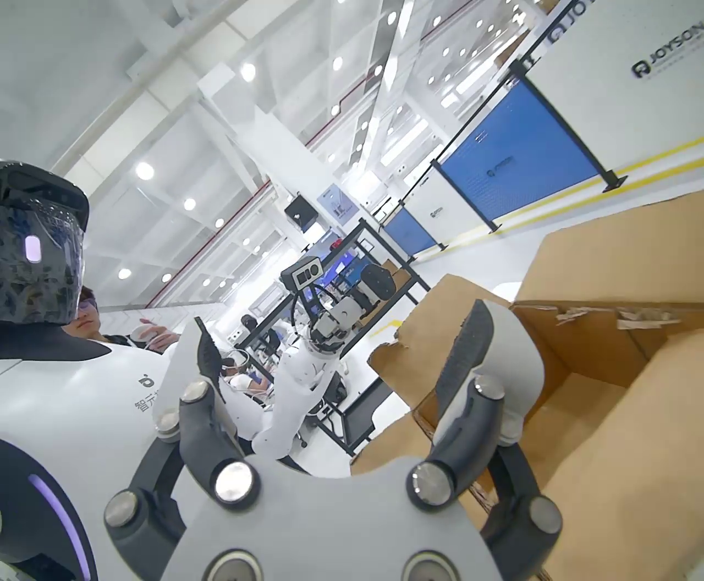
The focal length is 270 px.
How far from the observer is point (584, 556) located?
0.508 feet

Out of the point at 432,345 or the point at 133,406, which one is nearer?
the point at 133,406

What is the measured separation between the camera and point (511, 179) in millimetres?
2464

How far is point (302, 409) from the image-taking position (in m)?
0.545

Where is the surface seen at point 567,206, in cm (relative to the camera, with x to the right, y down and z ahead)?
(189.4, -76.8, 213.0)

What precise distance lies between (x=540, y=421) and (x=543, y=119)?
94.98 inches

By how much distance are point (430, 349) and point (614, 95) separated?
88.44 inches

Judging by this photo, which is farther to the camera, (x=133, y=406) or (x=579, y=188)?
(x=579, y=188)

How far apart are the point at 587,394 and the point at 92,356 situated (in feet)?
2.257

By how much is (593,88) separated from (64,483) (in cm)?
268.7

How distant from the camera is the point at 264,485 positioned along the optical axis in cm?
6.4

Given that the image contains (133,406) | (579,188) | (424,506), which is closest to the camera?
(424,506)

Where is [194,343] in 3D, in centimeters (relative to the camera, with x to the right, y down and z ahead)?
(-5.8, 1.8, 10.6)

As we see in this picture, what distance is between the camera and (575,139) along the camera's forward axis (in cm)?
180.2

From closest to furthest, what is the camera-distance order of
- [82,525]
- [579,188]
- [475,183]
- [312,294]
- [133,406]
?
[82,525], [133,406], [312,294], [579,188], [475,183]

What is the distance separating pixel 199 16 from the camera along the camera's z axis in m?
3.043

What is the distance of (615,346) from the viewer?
300mm

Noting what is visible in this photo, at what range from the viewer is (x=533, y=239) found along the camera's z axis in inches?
87.39

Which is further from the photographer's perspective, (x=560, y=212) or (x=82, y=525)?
(x=560, y=212)

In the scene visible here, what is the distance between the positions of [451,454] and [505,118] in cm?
281.2

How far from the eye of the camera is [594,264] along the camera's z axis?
12.27 inches

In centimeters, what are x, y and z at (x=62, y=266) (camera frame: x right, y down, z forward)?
(-37.7, -4.3, 34.5)

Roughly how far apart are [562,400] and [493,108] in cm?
253.3
